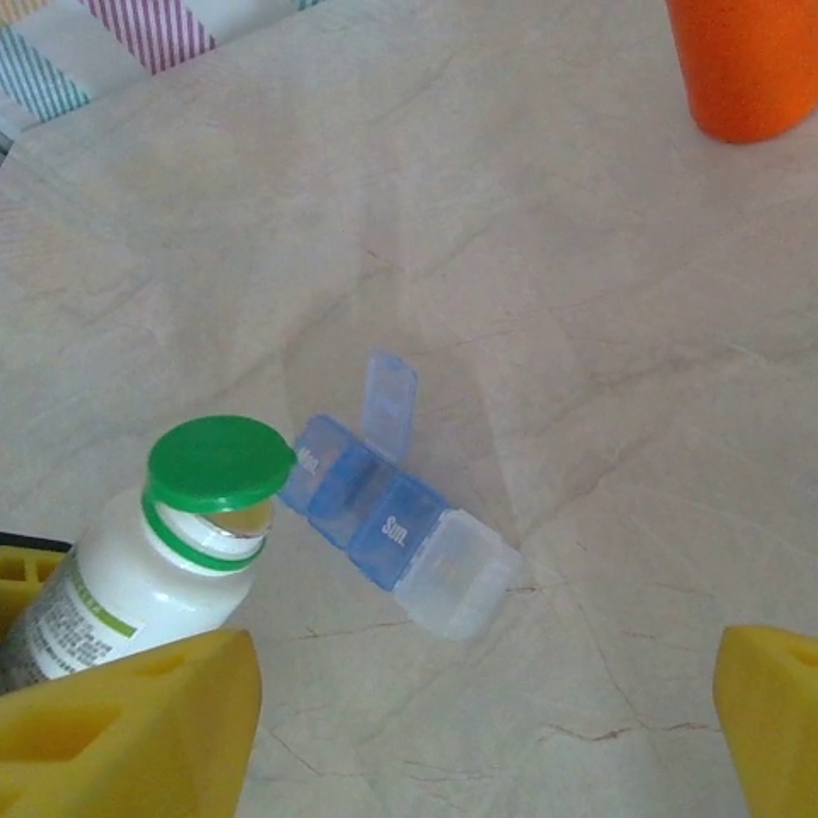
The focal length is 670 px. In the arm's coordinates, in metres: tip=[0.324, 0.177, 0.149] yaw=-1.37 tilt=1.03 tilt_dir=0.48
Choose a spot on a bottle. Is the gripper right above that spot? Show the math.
Bottle: at (159, 571)
Where the gripper would land: (681, 726)
Offset right in the image ≈ -0.120 m
Offset up in the image ≈ 0.039 m
Image right, in the arm's axes = (cos(yaw), sin(yaw)) = (cos(-1.37), sin(-1.37)) = (0.199, -0.980)
Image up, in the arm's axes = (-sin(yaw), cos(yaw)) = (0.980, 0.199)
Move = offset right × image right + offset up × image up = -0.120 × (0.199, -0.980) + 0.039 × (0.980, 0.199) = (0.014, 0.125) m
New position = tip + move = (0.324, 0.177) + (0.014, 0.125) = (0.338, 0.302) m
Length of the move = √(0.014² + 0.125²) = 0.126 m
Lined up (within 0.02 m)? 0.126 ≥ 0.02, so no
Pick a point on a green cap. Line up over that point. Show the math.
Green cap: at (220, 464)
Where the gripper would land: (681, 726)
Offset right in the image ≈ -0.099 m
Offset up in the image ≈ 0.066 m
Image right, in the arm's axes = (cos(yaw), sin(yaw)) = (cos(-1.37), sin(-1.37)) = (0.199, -0.980)
Image up, in the arm's axes = (-sin(yaw), cos(yaw)) = (0.980, 0.199)
Move = offset right × image right + offset up × image up = -0.099 × (0.199, -0.980) + 0.066 × (0.980, 0.199) = (0.045, 0.110) m
New position = tip + move = (0.324, 0.177) + (0.045, 0.110) = (0.369, 0.287) m
Length of the move = √(0.045² + 0.110²) = 0.119 m
Lined up to begin with (within 0.02 m)? 0.119 ≥ 0.02, so no
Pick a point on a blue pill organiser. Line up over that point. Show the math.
Blue pill organiser: at (447, 566)
Where the gripper would land: (681, 726)
Offset right in the image ≈ -0.070 m
Offset up in the image ≈ 0.053 m
Image right, in the arm's axes = (cos(yaw), sin(yaw)) = (cos(-1.37), sin(-1.37)) = (0.199, -0.980)
Image up, in the arm's axes = (-sin(yaw), cos(yaw)) = (0.980, 0.199)
Move = offset right × image right + offset up × image up = -0.070 × (0.199, -0.980) + 0.053 × (0.980, 0.199) = (0.038, 0.079) m
New position = tip + move = (0.324, 0.177) + (0.038, 0.079) = (0.362, 0.256) m
Length of the move = √(0.038² + 0.079²) = 0.088 m
Lined up to begin with (within 0.02 m)? 0.088 ≥ 0.02, so no
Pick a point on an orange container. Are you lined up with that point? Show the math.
Orange container: at (750, 55)
Where the gripper would land: (681, 726)
Offset right in the image ≈ 0.068 m
Offset up in the image ≈ 0.215 m
Image right, in the arm's axes = (cos(yaw), sin(yaw)) = (cos(-1.37), sin(-1.37)) = (0.199, -0.980)
Image up, in the arm's axes = (-sin(yaw), cos(yaw)) = (0.980, 0.199)
Move = offset right × image right + offset up × image up = 0.068 × (0.199, -0.980) + 0.215 × (0.980, 0.199) = (0.224, -0.024) m
New position = tip + move = (0.324, 0.177) + (0.224, -0.024) = (0.548, 0.153) m
Length of the move = √(0.224² + (-0.024)²) = 0.225 m
Lined up (within 0.02 m)? 0.225 ≥ 0.02, so no
